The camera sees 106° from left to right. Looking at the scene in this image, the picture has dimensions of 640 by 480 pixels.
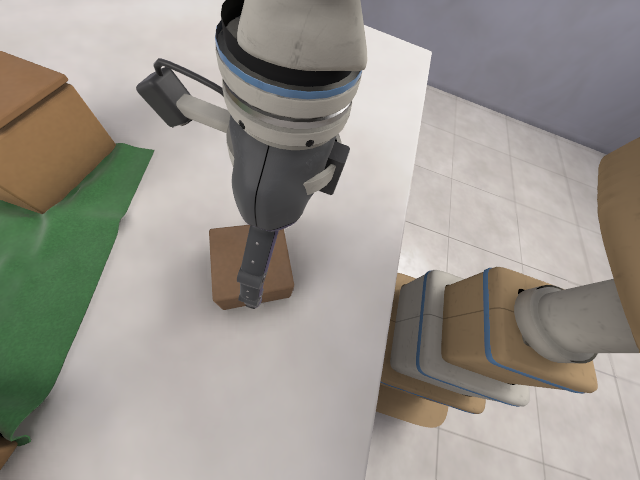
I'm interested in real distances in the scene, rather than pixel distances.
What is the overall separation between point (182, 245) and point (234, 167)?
261mm

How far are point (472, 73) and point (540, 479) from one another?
2659 millimetres

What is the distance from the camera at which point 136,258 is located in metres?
0.317

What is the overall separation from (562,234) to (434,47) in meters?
1.738

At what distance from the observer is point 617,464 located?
3.686ft

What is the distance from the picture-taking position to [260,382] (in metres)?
0.285

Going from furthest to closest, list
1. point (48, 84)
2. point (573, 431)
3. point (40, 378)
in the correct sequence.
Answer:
point (573, 431), point (48, 84), point (40, 378)

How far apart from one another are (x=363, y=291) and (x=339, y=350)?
0.290 feet

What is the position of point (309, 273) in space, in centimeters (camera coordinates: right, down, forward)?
(-1.5, 4.9, 35.2)

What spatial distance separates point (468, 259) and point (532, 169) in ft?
3.889

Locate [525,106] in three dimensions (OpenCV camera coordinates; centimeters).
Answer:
(181.5, -117.9, 212.9)

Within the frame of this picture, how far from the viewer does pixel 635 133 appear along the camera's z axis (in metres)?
2.063

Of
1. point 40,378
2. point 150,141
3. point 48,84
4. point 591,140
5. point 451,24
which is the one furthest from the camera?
point 591,140

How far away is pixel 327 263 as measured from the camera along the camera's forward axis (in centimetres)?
36.4

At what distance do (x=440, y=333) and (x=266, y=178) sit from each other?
58.7 cm

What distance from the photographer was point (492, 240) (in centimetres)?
156.2

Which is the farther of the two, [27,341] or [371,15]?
[371,15]

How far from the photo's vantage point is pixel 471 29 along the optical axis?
1.812 metres

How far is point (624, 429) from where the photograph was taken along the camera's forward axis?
1.199 meters

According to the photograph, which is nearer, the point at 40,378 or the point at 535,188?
the point at 40,378

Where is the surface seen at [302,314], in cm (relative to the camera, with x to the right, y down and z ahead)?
(-2.4, 10.1, 32.6)

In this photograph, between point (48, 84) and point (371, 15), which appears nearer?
point (48, 84)

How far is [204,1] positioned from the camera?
60.1 centimetres
